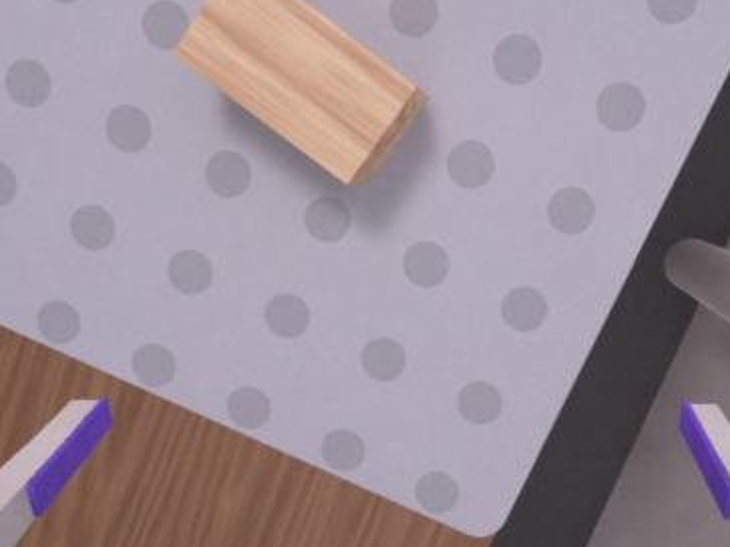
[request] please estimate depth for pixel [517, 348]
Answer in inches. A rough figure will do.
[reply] ~14 inches
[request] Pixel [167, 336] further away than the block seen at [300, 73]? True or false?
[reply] true
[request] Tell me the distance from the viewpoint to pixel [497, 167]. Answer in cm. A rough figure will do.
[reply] ~36 centimeters
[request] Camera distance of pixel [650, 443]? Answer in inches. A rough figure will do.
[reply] ~46 inches
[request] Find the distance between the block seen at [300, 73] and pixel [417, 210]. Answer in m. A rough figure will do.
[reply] ~0.09 meters
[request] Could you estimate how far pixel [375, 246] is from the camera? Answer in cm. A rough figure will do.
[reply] ~37 centimeters
